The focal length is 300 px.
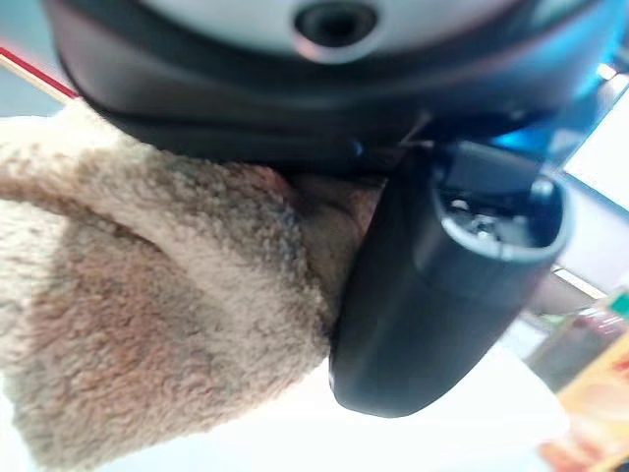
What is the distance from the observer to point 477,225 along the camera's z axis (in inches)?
1.97

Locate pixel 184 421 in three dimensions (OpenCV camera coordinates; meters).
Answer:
(-0.034, 0.041, 0.071)

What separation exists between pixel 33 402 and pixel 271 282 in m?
0.060

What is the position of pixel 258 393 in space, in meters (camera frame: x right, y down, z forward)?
(-0.016, 0.034, 0.070)

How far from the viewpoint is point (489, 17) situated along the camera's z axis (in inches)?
1.45

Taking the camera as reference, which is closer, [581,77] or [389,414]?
[581,77]

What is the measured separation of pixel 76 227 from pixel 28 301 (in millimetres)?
18

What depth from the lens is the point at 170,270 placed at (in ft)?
0.231

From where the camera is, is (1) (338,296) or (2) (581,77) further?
(1) (338,296)

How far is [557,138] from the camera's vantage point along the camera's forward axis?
0.055m

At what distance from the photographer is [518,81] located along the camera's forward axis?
0.045 meters

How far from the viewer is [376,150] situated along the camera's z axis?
6.2cm

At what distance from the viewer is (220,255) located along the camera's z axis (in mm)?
65

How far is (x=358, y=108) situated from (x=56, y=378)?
3.46 inches

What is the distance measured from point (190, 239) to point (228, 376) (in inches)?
1.30

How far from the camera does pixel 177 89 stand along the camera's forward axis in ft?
0.164

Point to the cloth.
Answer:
(146, 295)
